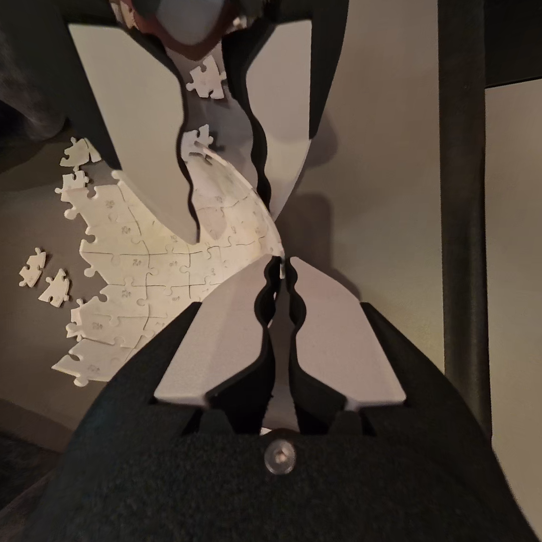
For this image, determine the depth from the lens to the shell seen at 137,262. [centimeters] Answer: I'd say 18.1 cm.
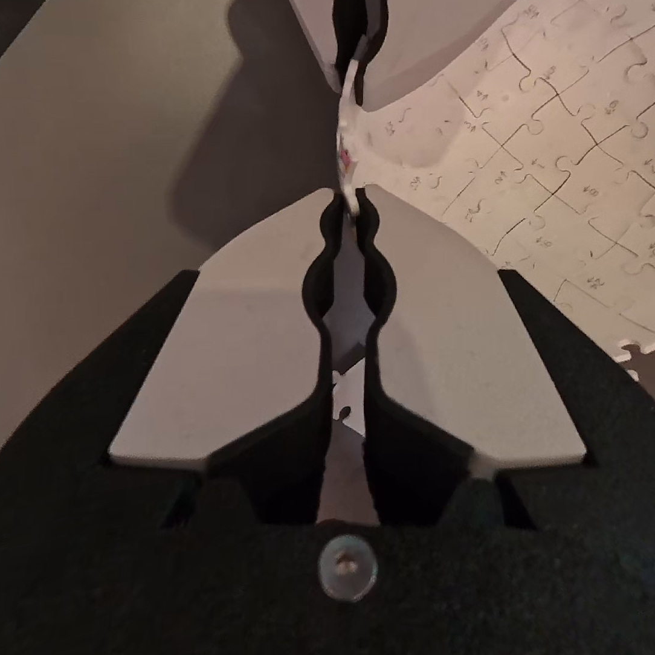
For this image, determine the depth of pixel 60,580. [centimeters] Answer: I'd say 6.0 cm.
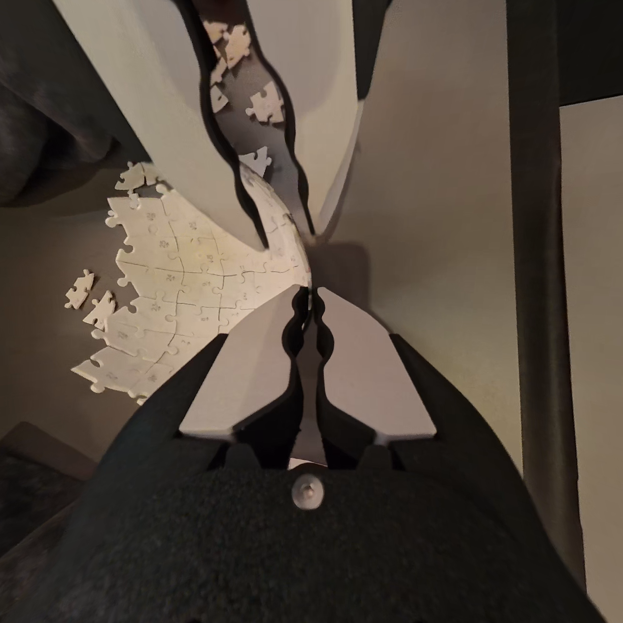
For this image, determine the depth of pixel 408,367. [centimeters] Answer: I'd say 8.2 cm.
